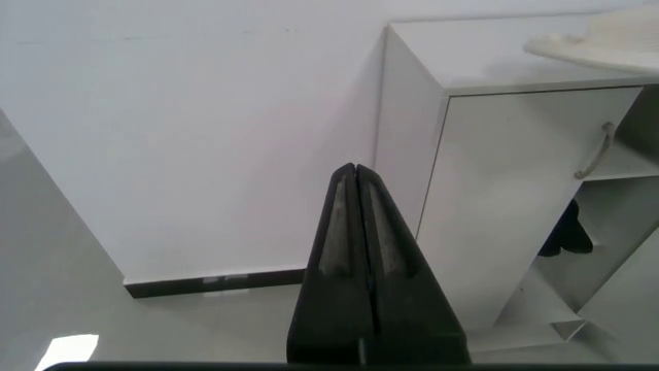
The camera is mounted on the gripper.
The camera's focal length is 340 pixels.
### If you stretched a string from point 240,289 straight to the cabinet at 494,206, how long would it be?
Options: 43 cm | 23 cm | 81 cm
81 cm

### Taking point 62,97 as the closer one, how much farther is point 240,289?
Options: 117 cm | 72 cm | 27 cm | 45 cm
45 cm

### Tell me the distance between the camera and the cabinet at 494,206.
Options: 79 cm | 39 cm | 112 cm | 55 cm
55 cm

